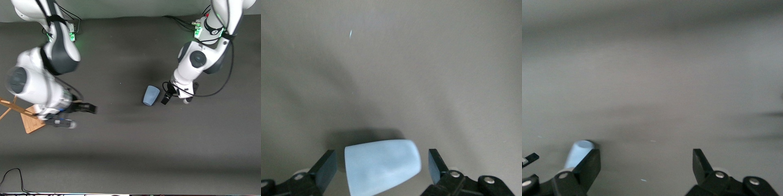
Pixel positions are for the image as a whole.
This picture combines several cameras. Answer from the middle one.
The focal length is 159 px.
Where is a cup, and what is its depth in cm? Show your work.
Location: (382, 165)
Edges: (346, 173), (421, 160)
Size in pixels = √((421 - 346)² + (173 - 160)²) = 76 px
True size ≈ 10.5 cm
Distance = focal length · true size / size in pixels = 159 · 10.5 / 76 = 22.0 cm
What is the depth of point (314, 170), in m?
0.116
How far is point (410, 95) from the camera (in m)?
0.262
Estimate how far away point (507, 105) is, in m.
0.307
